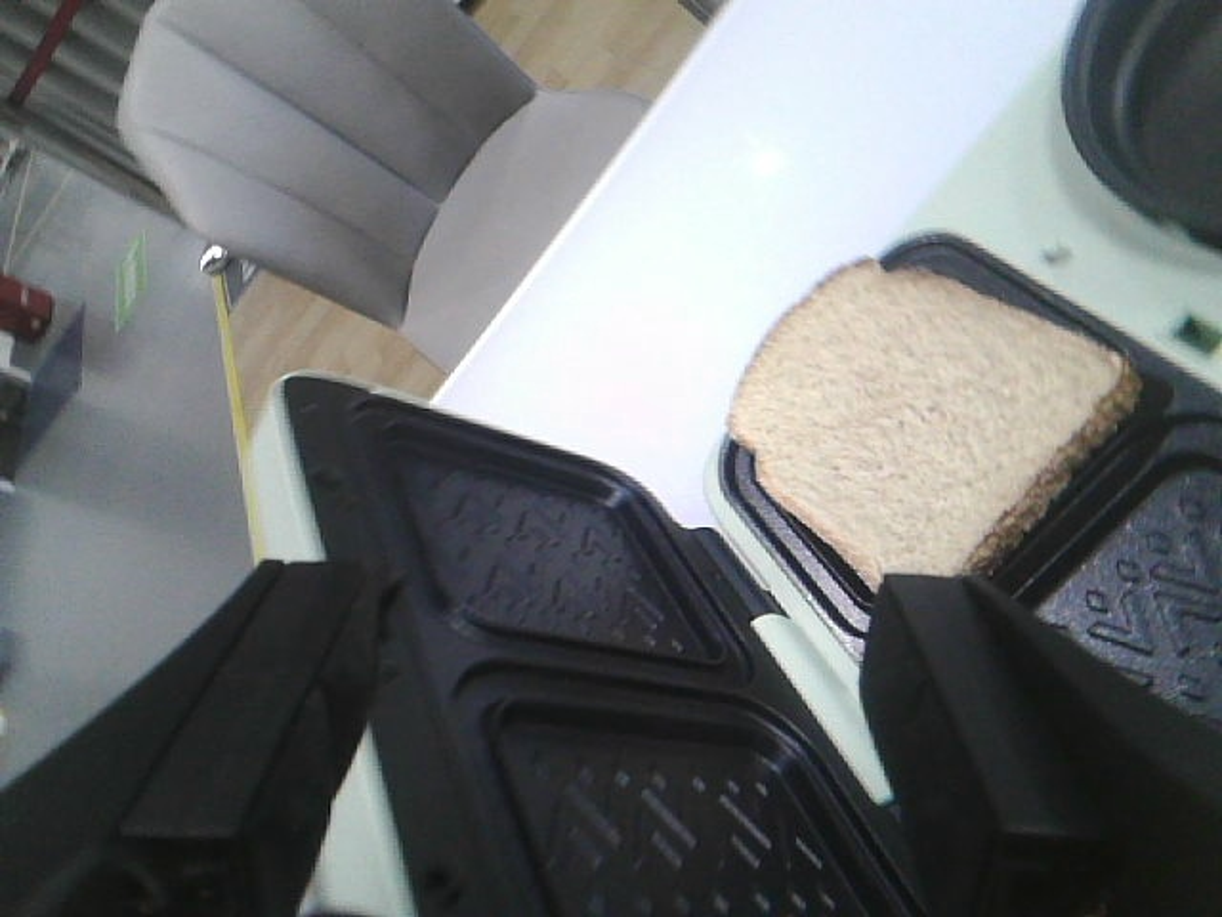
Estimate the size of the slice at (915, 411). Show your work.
Physical span ≈ 10.1 cm
Edge pixels: (812, 529), (1009, 306)
Apparent span = √((1009 − 812)² + (529 − 306)²) = 298 px
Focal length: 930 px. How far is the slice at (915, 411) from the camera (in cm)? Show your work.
Depth = focal length × physical span / apparent span = 930 × 10.1 / 298 = 31.5 cm
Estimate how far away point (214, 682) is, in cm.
8.5
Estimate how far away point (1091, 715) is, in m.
0.078
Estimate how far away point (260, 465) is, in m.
0.273
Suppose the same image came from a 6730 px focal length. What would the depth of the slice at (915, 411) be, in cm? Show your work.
Depth = focal length × physical span / apparent span = 6730 × 10.1 / 298 = 228.1 cm
